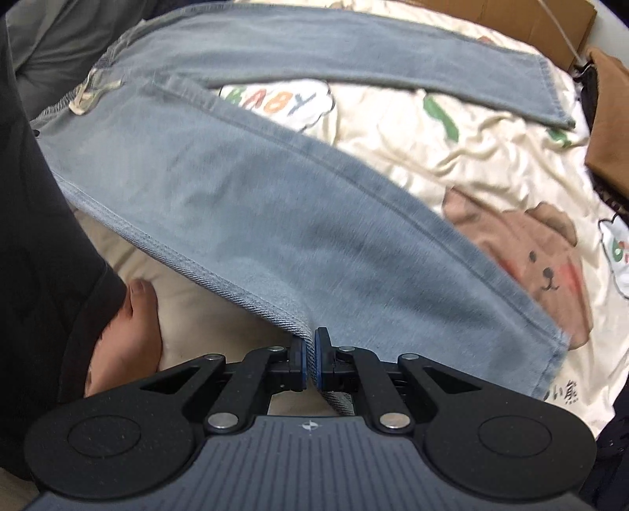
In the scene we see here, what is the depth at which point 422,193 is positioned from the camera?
268mm

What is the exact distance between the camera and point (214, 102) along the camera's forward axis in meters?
0.344

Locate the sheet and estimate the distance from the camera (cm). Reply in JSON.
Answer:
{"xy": [471, 157], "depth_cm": 28.2}

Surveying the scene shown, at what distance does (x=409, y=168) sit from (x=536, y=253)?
0.164 meters

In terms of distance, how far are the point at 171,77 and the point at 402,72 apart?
0.360 m

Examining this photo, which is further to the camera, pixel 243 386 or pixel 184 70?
pixel 184 70

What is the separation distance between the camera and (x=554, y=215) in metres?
0.249

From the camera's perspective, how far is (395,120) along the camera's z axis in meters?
0.308

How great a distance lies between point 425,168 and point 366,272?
0.129 m

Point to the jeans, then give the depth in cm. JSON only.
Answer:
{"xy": [235, 204], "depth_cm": 28.9}

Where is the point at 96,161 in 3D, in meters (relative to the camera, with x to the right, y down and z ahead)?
(-0.351, -0.165, 0.358)

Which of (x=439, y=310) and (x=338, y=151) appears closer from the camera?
(x=439, y=310)

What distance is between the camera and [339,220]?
26.3cm

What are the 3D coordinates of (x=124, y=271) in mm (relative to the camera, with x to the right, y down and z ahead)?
(-222, 10, 293)

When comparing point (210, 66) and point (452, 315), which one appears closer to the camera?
point (452, 315)

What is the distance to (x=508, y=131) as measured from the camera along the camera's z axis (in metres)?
0.297

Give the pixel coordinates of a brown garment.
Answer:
[609,130]

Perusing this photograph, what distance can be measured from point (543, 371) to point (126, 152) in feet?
1.930

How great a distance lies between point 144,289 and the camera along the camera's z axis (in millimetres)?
270

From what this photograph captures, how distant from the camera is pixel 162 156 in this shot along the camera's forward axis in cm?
33.3
